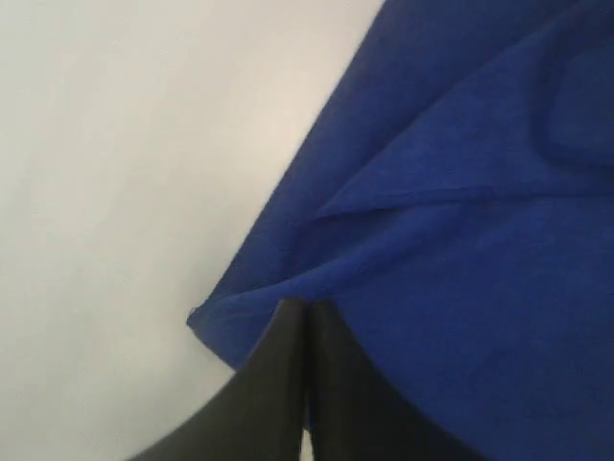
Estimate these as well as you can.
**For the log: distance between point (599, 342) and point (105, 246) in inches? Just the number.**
10.0

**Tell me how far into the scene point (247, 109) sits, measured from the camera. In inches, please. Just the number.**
9.9

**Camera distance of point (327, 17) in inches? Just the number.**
9.4

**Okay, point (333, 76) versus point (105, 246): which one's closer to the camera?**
point (333, 76)

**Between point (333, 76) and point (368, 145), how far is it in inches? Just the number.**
1.6

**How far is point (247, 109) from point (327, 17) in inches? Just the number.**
2.4

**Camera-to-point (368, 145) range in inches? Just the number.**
9.0

